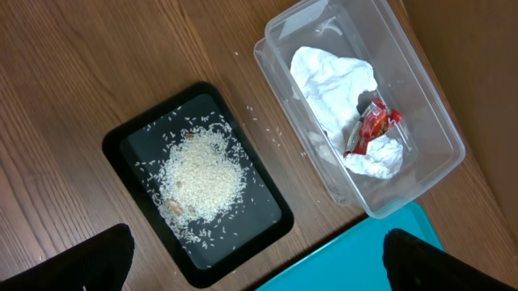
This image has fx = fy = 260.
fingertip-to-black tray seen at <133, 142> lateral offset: left 19.8 centimetres
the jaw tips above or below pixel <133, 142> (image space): below
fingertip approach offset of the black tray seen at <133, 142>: 29.8 centimetres
